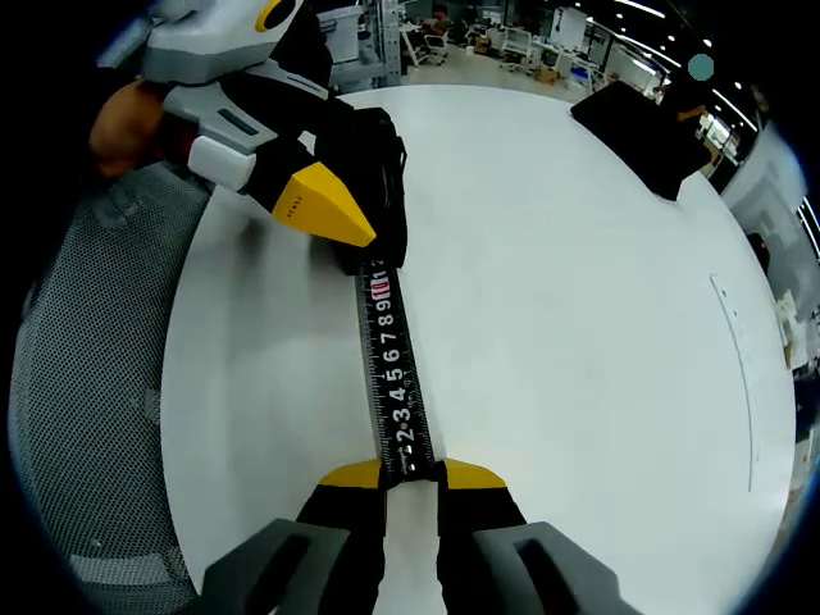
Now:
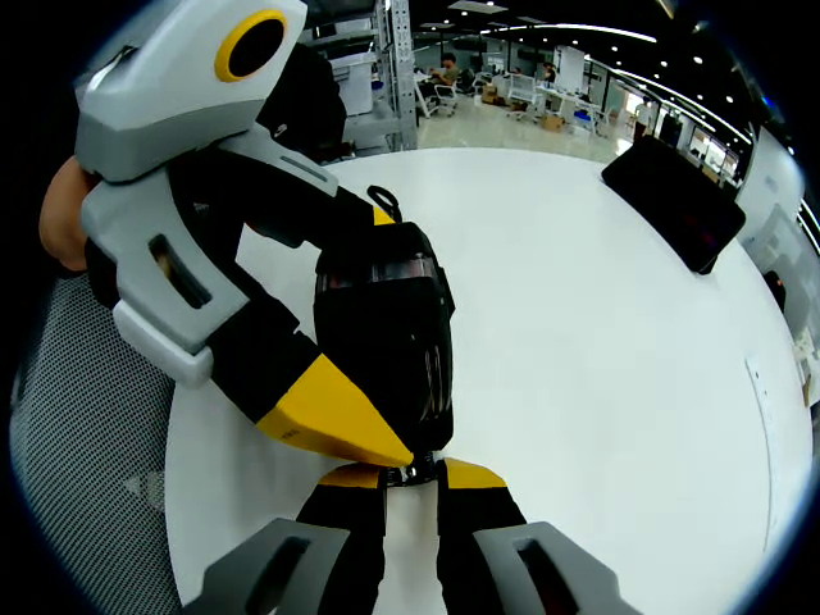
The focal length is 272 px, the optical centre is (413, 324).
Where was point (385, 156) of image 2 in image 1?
[366, 92]
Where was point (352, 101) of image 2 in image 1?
[339, 50]
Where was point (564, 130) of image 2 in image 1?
[558, 83]
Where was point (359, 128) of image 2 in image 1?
[344, 74]
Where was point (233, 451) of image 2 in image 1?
[231, 306]
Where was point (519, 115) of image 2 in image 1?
[512, 67]
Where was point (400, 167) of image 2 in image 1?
[379, 99]
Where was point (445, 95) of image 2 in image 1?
[435, 45]
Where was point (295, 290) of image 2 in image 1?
hidden
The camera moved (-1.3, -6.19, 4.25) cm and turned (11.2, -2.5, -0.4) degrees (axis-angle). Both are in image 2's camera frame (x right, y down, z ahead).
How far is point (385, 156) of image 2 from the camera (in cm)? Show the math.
In image 1: (366, 92)
Lens distortion: too large to triangulate
Depth ~ 37.5 cm
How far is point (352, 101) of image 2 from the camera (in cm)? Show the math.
In image 1: (339, 50)
Lens distortion: too large to triangulate
Depth ~ 74.5 cm
